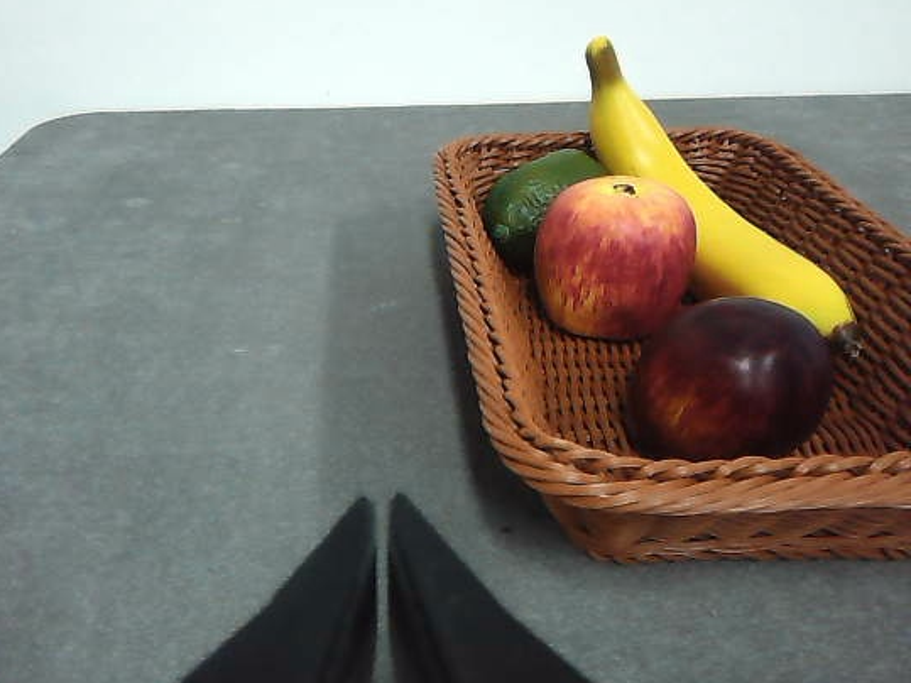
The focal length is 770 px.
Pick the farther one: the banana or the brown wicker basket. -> It would be the banana.
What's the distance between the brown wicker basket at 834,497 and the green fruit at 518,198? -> Just about 21.9 centimetres.
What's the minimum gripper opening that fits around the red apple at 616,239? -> That'd be about 6.6 centimetres.
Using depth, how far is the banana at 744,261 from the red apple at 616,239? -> Around 6.8 centimetres, point to point.
